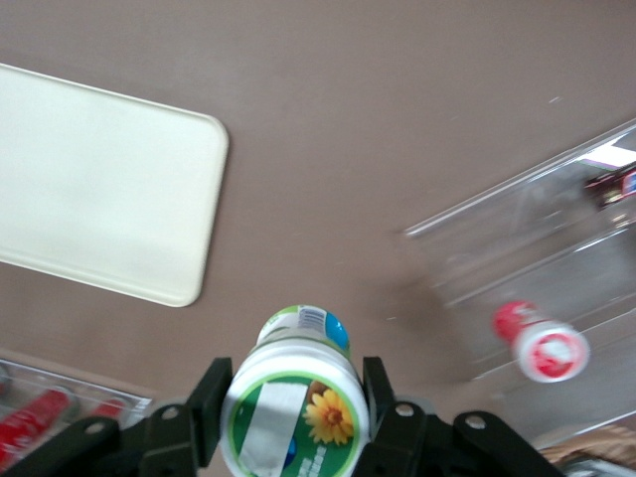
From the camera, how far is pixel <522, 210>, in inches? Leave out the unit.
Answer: 19.6
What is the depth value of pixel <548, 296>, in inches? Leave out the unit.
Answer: 20.2
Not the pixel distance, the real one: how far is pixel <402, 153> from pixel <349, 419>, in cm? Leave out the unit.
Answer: 41.3
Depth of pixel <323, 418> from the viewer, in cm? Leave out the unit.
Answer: 13.4
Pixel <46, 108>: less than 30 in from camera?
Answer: yes
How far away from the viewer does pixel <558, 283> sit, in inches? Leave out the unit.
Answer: 20.1
